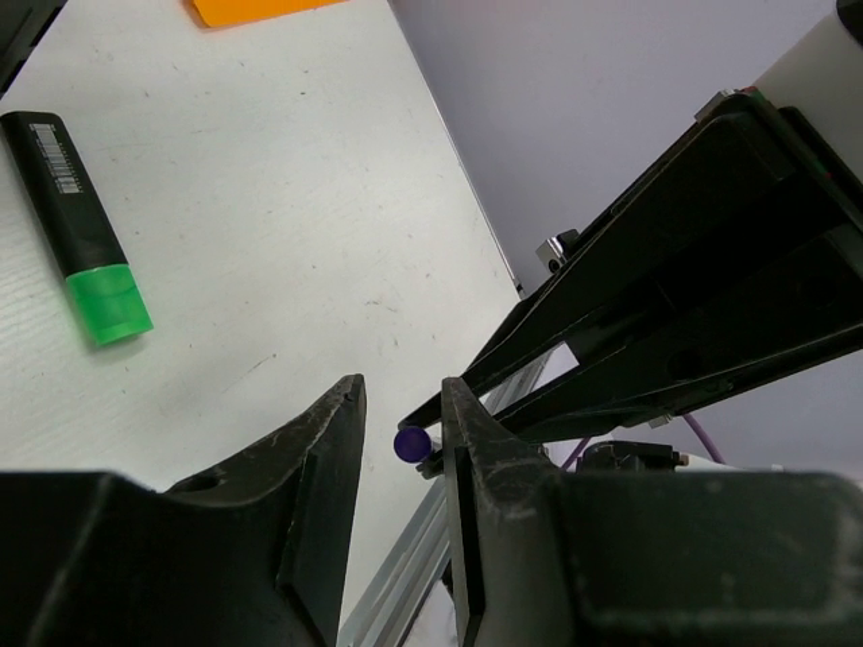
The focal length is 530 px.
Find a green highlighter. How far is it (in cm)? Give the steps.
Location: (91, 259)
Endpoints: (29, 111), (124, 338)
Span in the image = √((124 − 29)² + (338 − 111)²) = 246 px
Physical span ≈ 10.5 cm
Distance = focal length × physical span ÷ span in the image = 530 × 10.5 ÷ 246 = 22.6 cm
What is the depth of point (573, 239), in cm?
20.3
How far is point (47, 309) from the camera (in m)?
0.22
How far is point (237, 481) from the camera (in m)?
0.07
